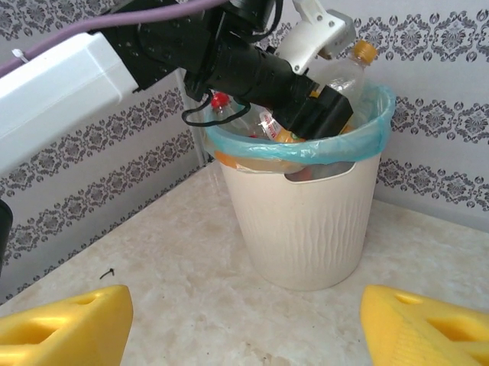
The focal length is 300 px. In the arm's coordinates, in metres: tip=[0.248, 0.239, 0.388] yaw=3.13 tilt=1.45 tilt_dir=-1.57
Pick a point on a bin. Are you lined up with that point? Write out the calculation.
Bin: pixel (306, 221)
Going straight down, the gripper lands: below the picture
Error right in the picture ≈ 0.055 m
Error up in the picture ≈ 0.265 m
Picture right, in the arm's axes = (cos(yaw), sin(yaw)) = (cos(3.13), sin(3.13)) = (-1.000, 0.012)
Picture up, in the arm's axes = (-sin(yaw), cos(yaw)) = (-0.012, -1.000)
Move = error right × picture right + error up × picture up = 0.055 × (-1.000, 0.012) + 0.265 × (-0.012, -1.000) = (-0.058, -0.264) m
New position = tip + move = (0.248, 0.239) + (-0.058, -0.264) = (0.190, -0.025) m
Distance to move = √((-0.058)² + (-0.264)²) = 0.270 m
Lined up (within 0.02 m)? 0.270 ≥ 0.02, so no
